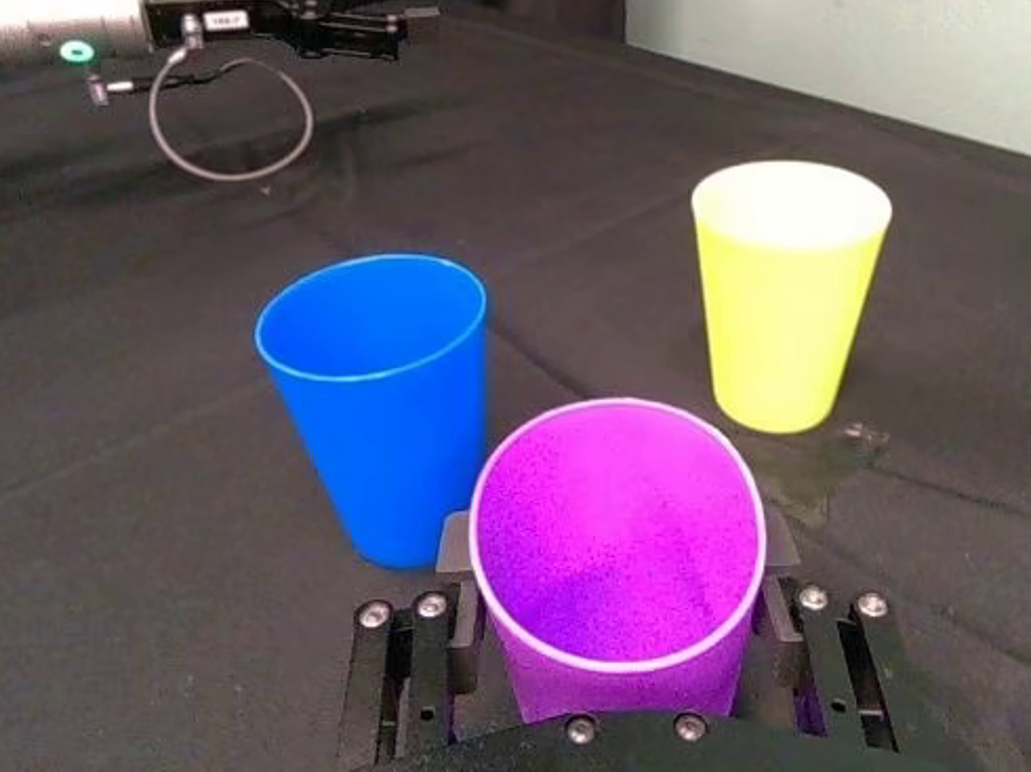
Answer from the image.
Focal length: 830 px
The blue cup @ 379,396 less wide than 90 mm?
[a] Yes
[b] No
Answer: [a] Yes
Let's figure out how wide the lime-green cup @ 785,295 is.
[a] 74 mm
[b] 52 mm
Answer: [b] 52 mm
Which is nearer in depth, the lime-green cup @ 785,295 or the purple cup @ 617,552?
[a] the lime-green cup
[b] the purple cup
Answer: [b] the purple cup
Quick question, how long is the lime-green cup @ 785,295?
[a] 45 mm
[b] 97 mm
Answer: [b] 97 mm
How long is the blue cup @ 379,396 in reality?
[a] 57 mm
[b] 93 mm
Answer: [b] 93 mm
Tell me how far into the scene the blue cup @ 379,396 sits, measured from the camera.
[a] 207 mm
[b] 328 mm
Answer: [a] 207 mm
